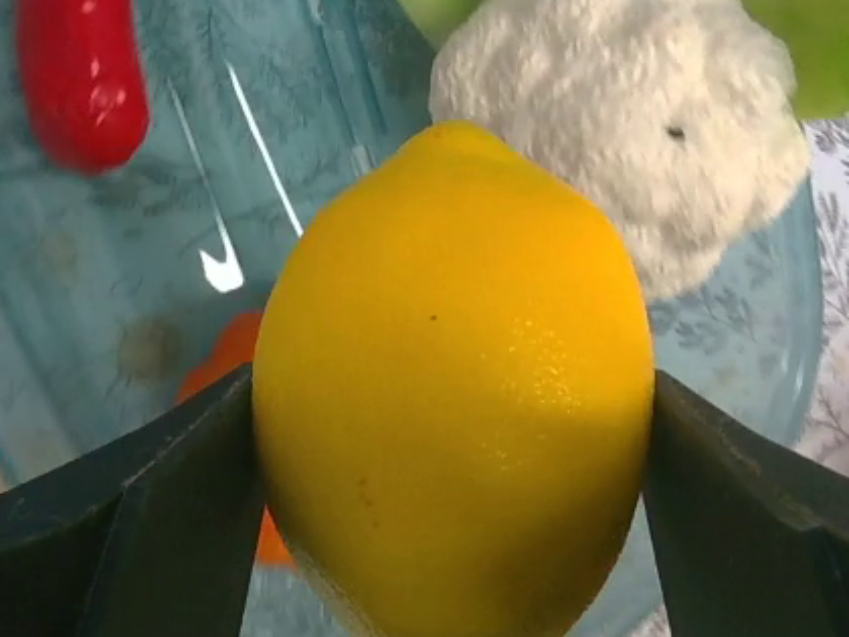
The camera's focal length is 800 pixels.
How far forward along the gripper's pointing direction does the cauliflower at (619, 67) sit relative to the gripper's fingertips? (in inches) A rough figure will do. Roughly 4 in.
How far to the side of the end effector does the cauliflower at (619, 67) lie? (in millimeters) It comes to 43 mm to the right.
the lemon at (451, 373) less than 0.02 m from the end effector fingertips Nope
